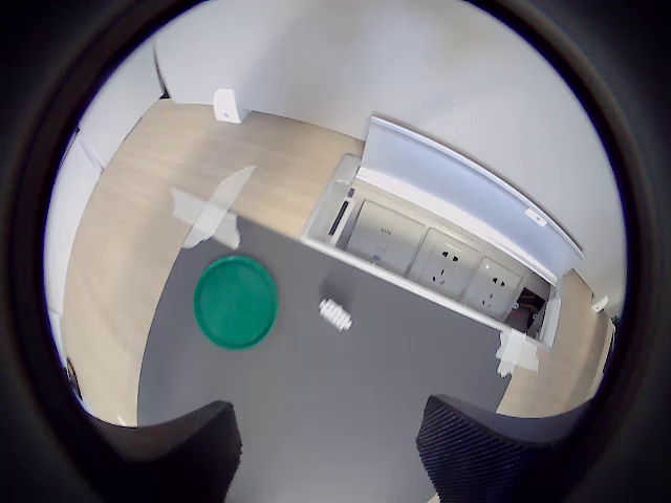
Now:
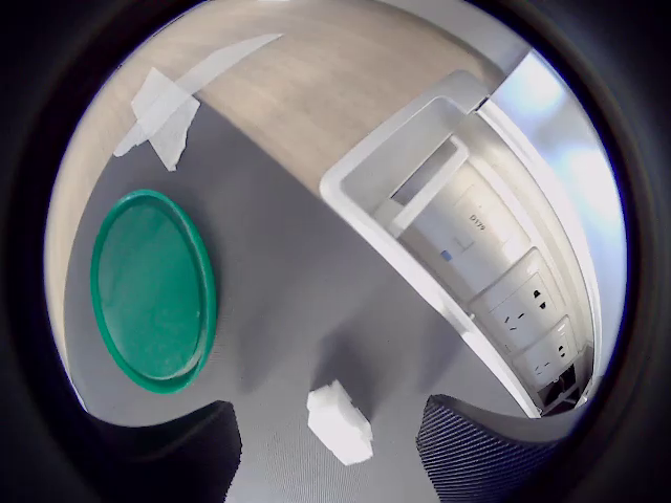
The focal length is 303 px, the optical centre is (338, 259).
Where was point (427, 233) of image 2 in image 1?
[361, 249]
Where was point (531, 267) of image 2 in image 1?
[432, 240]
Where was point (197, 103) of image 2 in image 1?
[233, 215]
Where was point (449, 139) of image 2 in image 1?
[345, 200]
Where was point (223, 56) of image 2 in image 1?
[228, 184]
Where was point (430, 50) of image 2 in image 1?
[327, 150]
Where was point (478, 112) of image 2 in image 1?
[356, 177]
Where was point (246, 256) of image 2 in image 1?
[283, 269]
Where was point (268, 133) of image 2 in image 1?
[274, 223]
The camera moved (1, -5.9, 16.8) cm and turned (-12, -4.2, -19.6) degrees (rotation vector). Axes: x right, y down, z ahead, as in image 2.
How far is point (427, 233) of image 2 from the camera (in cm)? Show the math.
In image 1: (361, 249)
Lens distortion: small
With the camera's turn undone = (361, 249) rotated by (12, 4.2, 19.6) degrees = (397, 198)
Disparity in y = 198 - 233 = -35 px
Pixels from centre = 198 - 259 = -61 px
Depth = (focal length · move down - pixels from centre · move ahead) / disparity = (303 · (-5.9) - (-61) · 16.8) / (-35) = (-1787.7 - (-1024.8)) / (-35) = -762.9 / (-35) = 21.8 cm
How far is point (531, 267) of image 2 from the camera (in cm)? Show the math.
In image 1: (432, 240)
Lens distortion: too large to triangulate
Depth ≈ 18.2 cm
